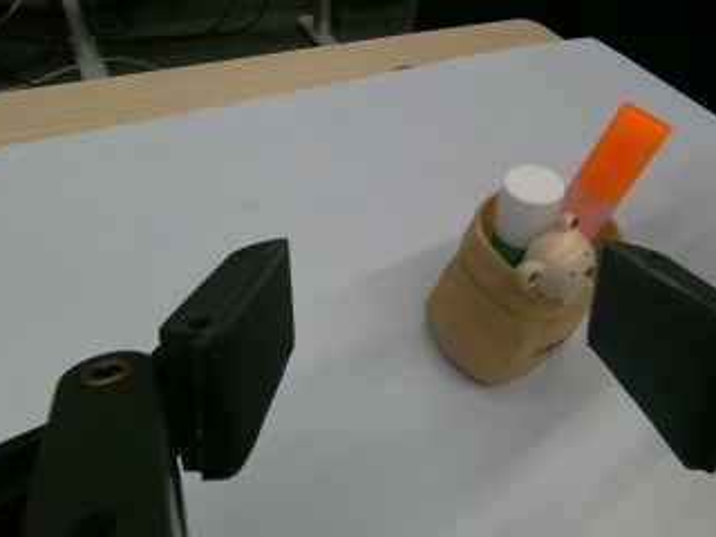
Q1. Which way should the camera pan to bring the holder located at 486,325 to the middle of the frame: right or left?
A1. right

Q2. To centre the holder located at 486,325 in the photo, should the holder located at 486,325 be slid left or right, as seen from the camera?
A2. left

